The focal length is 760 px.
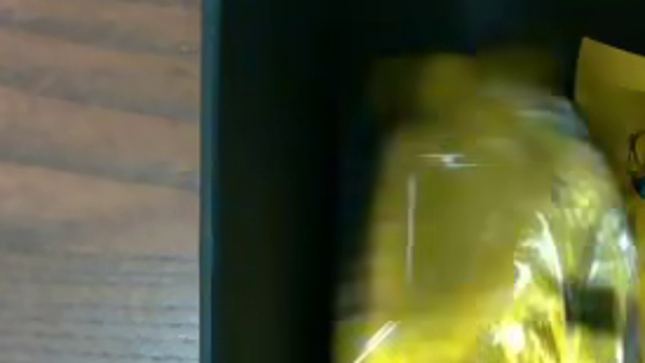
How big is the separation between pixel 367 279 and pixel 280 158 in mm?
22

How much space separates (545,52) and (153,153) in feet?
0.29

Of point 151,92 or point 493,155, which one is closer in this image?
point 493,155

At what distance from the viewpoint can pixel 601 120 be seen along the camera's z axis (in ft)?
0.45

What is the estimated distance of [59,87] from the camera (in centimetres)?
18.1

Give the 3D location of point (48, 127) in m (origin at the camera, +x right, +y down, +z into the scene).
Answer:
(-0.058, -0.011, 0.182)

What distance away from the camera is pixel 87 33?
179mm

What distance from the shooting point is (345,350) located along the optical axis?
0.349ft

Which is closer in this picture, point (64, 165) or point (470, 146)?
point (470, 146)

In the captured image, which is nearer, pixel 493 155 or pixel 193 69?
pixel 493 155

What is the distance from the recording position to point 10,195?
0.18m

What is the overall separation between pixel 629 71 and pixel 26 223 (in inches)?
5.23

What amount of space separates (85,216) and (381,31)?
3.02 inches

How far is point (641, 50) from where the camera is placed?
151 millimetres

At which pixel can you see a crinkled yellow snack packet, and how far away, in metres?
[489,336], 0.099 metres

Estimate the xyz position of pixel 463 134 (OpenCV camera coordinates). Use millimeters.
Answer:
(21, -7, 110)

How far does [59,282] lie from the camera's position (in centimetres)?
18.2

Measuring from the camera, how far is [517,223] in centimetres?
10.4
